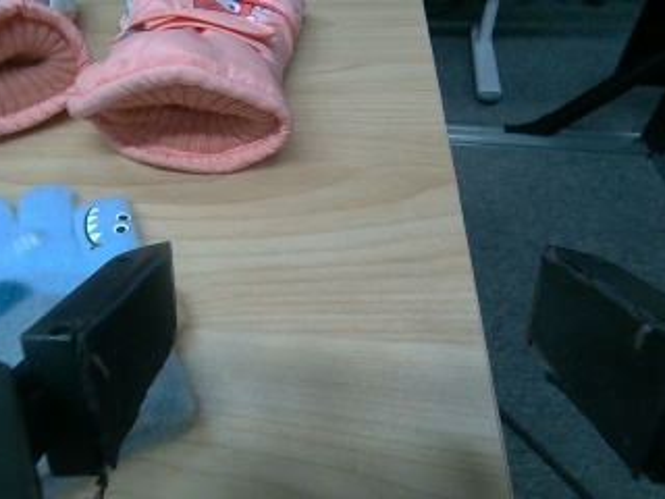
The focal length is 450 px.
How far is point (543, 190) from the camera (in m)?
1.09
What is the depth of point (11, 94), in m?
0.21
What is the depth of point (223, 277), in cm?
15.6
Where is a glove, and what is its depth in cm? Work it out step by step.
Position in the image: (183, 100)
Edges: (75, 86), (279, 86)
Size in the image = 279 - 75 = 204 px
Physical size ~ 8.6 cm
Depth = focal length * physical size / size in the image = 450 * 8.6 / 204 = 19.0 cm
